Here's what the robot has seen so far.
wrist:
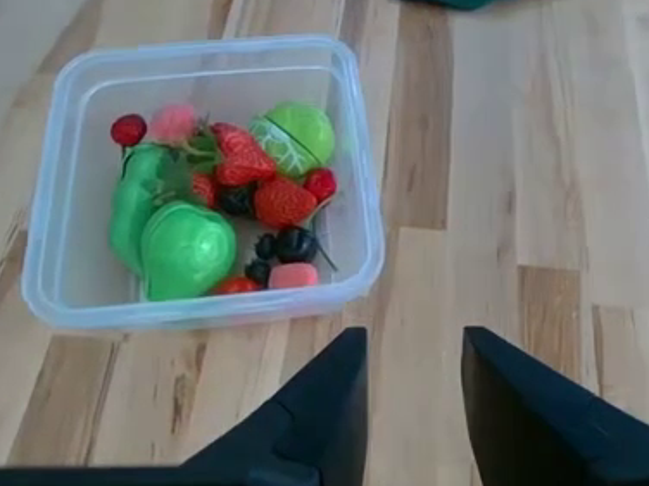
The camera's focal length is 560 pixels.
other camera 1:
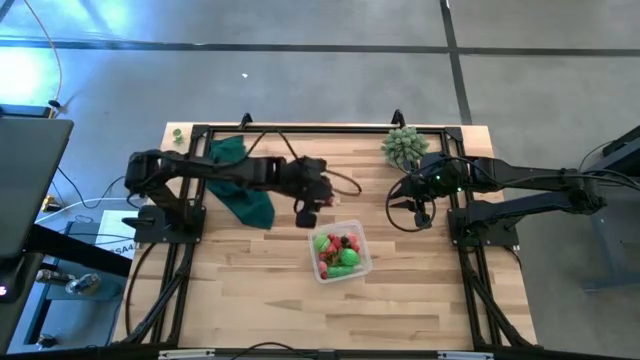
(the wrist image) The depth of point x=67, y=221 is 12 inches.
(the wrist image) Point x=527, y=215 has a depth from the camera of 14 inches.
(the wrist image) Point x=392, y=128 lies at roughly 16 inches from the camera.
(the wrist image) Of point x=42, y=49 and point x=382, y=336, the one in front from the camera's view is point x=382, y=336.
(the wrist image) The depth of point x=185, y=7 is 18 inches.
